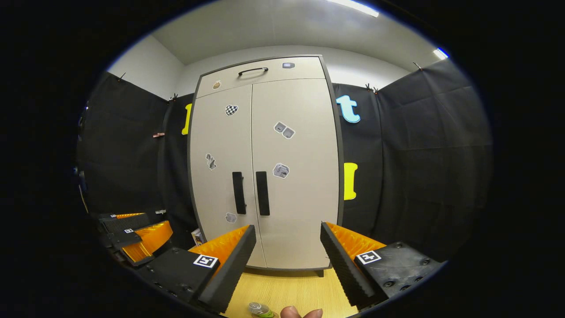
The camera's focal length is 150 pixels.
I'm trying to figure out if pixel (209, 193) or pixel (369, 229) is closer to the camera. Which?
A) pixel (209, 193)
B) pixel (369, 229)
A

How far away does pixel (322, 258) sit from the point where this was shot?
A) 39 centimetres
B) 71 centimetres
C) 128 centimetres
A

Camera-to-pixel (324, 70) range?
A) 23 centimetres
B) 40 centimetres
B

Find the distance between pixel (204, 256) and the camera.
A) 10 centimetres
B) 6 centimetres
B

